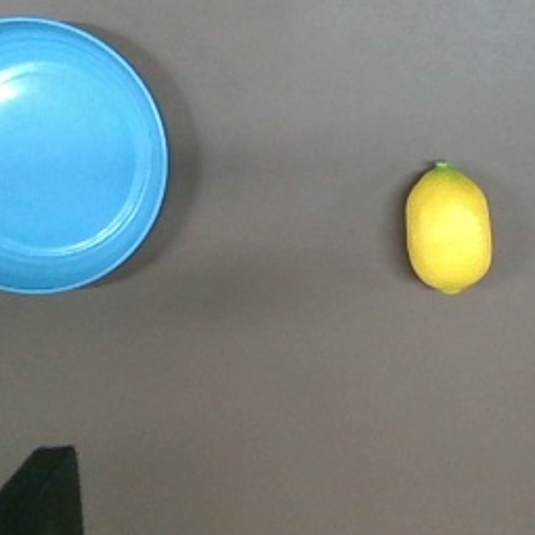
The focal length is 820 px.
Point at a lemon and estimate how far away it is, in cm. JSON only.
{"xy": [445, 202], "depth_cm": 55.5}
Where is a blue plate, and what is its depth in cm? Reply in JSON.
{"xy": [26, 133], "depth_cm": 59.7}
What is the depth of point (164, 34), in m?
0.597
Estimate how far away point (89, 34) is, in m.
0.596
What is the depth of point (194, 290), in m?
0.619
